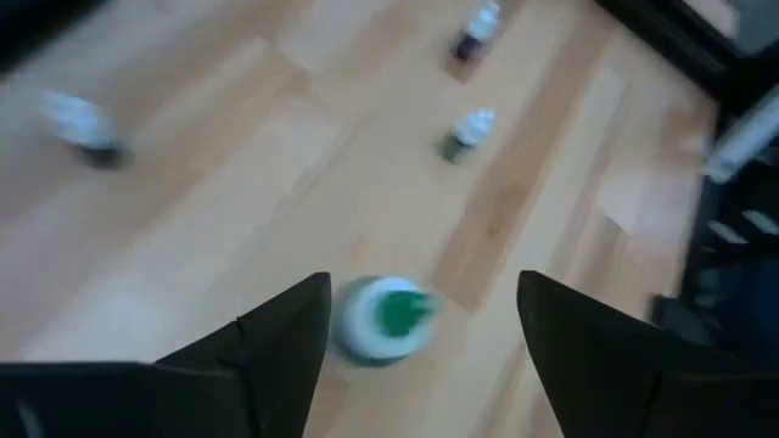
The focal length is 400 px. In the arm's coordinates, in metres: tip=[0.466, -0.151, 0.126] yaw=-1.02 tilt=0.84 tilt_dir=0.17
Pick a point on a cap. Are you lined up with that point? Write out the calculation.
Cap: pixel (384, 319)
Where the gripper would land, going straight down: (393, 309)
Offset right in the image ≈ -0.002 m
Offset up in the image ≈ -0.003 m
Image right, in the arm's axes = (cos(yaw), sin(yaw)) = (cos(-1.02), sin(-1.02)) = (0.523, -0.852)
Image up, in the arm's axes = (-sin(yaw), cos(yaw)) = (0.852, 0.523)
Move = offset right × image right + offset up × image up = -0.002 × (0.523, -0.852) + (-0.003) × (0.852, 0.523) = (-0.004, 0.000) m
Target = tip + move = (0.466, -0.151) + (-0.004, 0.000) = (0.462, -0.151) m
Length of the move = √((-0.004)² + 0.000²) = 0.004 m
Lined up (within 0.02 m)? 0.004 < 0.02, so yes
